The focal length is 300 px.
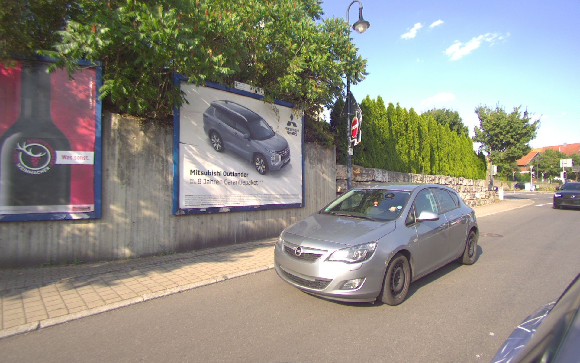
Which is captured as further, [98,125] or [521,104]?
[521,104]

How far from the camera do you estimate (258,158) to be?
24.2 feet

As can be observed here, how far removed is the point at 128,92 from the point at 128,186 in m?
1.65

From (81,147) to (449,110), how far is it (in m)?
36.7

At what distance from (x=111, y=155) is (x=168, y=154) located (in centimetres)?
99

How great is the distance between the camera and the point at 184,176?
6.12 m

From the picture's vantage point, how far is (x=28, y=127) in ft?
16.8

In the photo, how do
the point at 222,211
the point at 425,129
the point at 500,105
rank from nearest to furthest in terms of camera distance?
the point at 222,211 < the point at 425,129 < the point at 500,105

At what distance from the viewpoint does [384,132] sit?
503 inches

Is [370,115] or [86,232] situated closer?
[86,232]

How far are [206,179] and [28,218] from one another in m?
3.04

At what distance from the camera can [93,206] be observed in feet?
17.7

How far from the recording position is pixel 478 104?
25511 millimetres

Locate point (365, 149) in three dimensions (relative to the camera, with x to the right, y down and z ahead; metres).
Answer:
(3.13, -1.09, 11.89)

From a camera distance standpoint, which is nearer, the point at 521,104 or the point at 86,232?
the point at 86,232

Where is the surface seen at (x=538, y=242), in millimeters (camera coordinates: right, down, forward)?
(6189, 1519, 7342)

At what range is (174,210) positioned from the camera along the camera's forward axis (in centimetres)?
598

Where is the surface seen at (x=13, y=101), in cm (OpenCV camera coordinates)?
(-463, -125, 509)

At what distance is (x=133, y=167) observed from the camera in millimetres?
5707

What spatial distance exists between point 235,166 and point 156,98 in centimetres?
213

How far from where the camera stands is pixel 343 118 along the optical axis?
10785 mm

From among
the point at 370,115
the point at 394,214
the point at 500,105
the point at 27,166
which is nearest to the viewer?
the point at 394,214

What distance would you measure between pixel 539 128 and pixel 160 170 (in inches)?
1105
